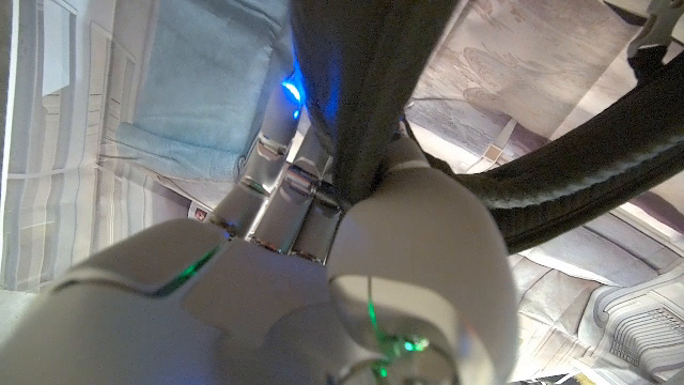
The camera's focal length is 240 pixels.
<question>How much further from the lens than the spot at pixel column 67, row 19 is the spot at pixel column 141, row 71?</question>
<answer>7.1 cm</answer>
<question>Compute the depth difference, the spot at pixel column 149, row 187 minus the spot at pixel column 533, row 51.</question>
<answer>9.0 cm</answer>
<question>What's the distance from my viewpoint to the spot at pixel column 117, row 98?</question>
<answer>40.6 cm</answer>
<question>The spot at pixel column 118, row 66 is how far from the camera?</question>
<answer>38.9 cm</answer>
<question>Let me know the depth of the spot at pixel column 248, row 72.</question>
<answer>36.3 cm</answer>
